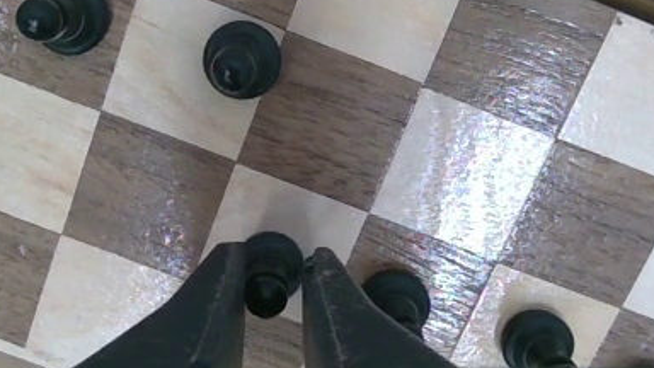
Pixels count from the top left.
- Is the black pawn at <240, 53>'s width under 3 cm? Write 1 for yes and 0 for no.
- 1
